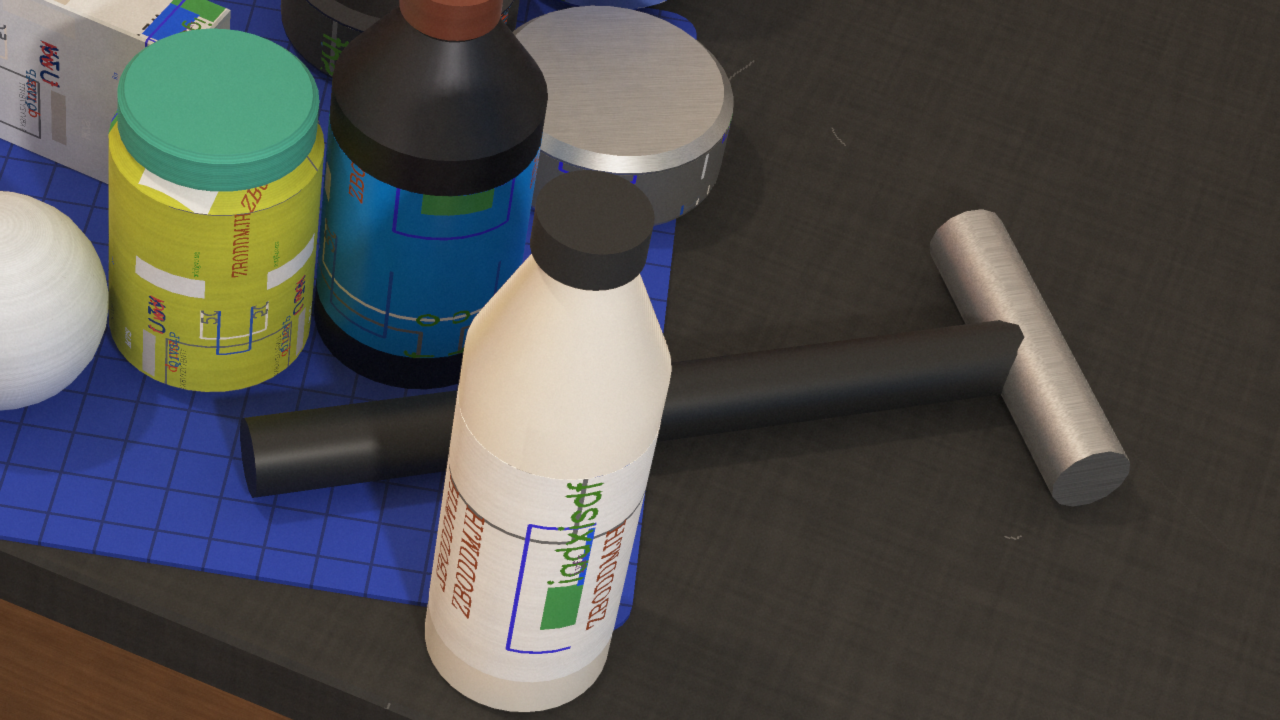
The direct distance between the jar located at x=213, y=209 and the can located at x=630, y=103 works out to 0.19 m.
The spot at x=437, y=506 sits 0.83 m from the camera.
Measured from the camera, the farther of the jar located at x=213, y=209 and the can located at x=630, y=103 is the can.
